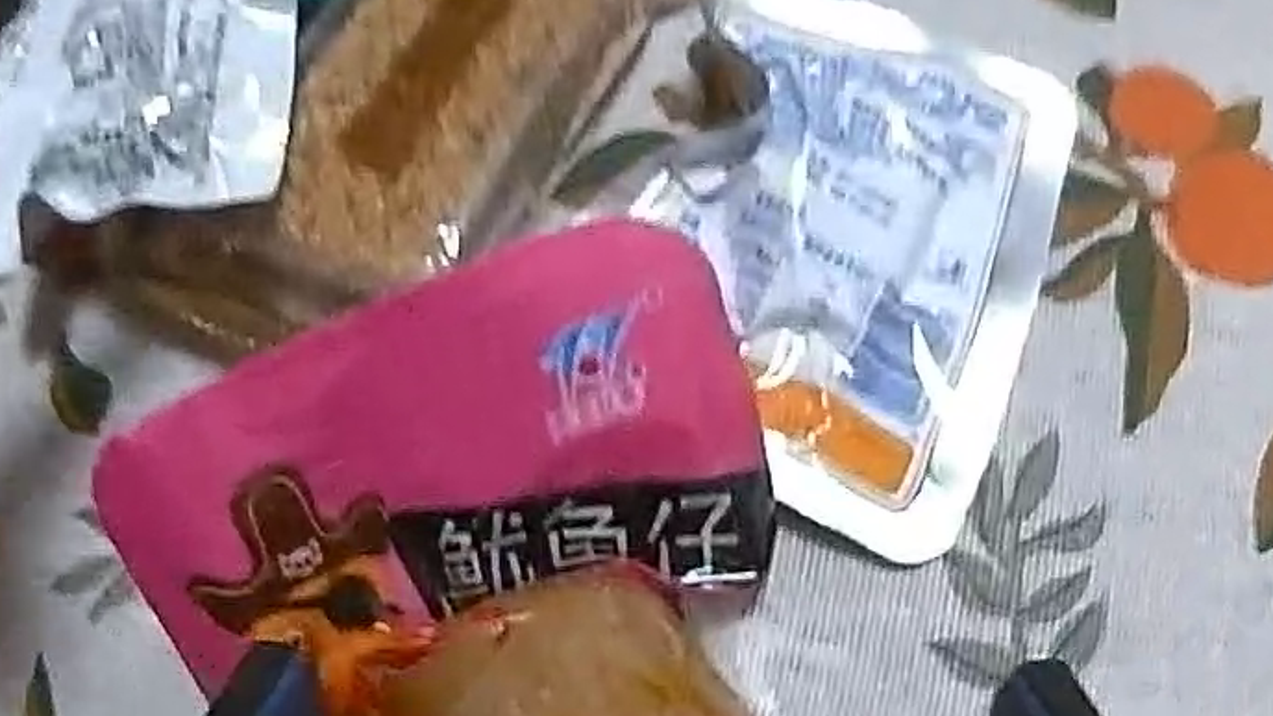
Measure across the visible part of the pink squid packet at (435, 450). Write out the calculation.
Real size ≈ 7.9 cm
Edges: (100, 514), (751, 391)
Size in pixels = sqrt((751 - 100)^2 + (514 - 391)^2) = 663 px
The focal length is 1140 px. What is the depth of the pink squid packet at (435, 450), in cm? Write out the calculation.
Depth = focal length * real size / size in pixels = 1140 * 7.9 / 663 = 13.6 cm
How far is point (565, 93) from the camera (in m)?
0.172
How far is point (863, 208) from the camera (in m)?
0.158
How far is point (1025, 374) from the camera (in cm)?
15.9
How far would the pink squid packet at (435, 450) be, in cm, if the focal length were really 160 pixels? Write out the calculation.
Depth = focal length * real size / size in pixels = 160 * 7.9 / 663 = 1.9 cm
